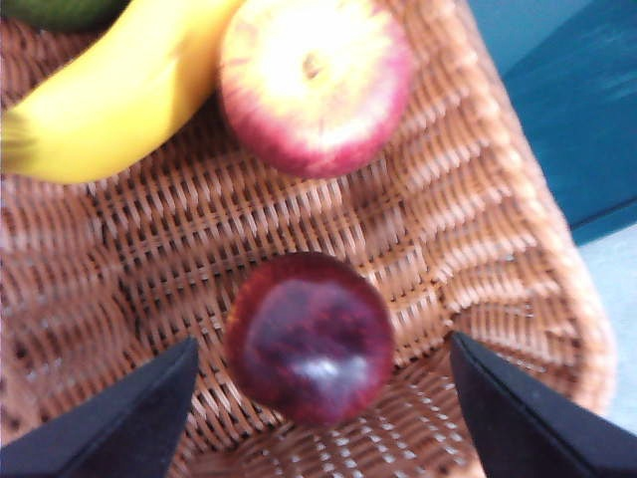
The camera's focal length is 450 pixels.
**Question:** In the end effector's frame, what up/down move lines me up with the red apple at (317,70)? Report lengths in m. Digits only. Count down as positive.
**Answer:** -0.071

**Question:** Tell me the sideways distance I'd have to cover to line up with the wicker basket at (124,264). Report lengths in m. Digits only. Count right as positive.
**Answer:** -0.086

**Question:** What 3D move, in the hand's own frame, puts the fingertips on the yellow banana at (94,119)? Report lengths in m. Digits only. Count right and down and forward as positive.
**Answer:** (-0.075, -0.056, 0.045)

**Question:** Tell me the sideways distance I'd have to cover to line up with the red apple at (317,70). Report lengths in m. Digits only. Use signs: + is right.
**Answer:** -0.004

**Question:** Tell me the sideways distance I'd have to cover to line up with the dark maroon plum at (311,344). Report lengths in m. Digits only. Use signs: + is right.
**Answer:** -0.006

